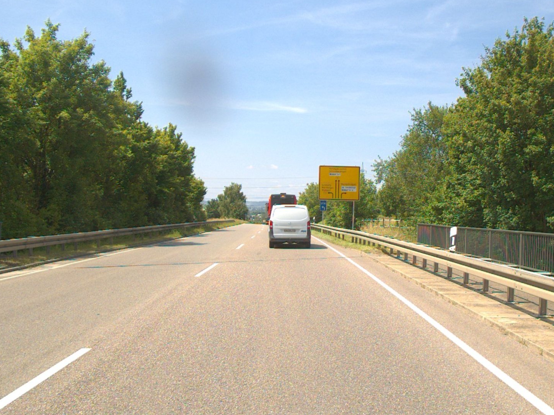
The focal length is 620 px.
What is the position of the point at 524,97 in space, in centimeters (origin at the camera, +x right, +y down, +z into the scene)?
(893, -380, 2196)

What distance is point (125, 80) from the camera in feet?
140

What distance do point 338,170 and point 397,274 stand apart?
135ft

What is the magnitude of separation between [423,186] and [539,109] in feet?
39.3

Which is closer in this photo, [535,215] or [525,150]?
[525,150]

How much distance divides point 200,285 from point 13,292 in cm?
365

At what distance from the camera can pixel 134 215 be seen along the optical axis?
151 feet

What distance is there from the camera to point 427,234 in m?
25.9

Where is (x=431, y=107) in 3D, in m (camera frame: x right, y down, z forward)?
(9.15, -5.64, 36.35)

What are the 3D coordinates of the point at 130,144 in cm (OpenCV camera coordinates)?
(-825, -337, 3552)

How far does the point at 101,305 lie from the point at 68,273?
6.62 metres

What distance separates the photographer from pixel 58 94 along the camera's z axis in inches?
1094

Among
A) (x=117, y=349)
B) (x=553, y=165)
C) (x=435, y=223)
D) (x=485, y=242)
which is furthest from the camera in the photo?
(x=435, y=223)

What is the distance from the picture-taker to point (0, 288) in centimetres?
1303

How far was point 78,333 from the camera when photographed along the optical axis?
793 centimetres

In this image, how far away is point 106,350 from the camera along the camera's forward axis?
6966 mm

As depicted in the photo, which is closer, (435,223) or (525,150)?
(525,150)

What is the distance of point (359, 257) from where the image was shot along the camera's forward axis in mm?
21769

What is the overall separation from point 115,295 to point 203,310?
2.70 m

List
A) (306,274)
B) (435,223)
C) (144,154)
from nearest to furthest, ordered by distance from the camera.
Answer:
(306,274), (435,223), (144,154)

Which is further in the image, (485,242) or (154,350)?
(485,242)

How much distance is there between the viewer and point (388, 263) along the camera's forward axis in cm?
1827

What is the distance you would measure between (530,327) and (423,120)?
29.1 meters
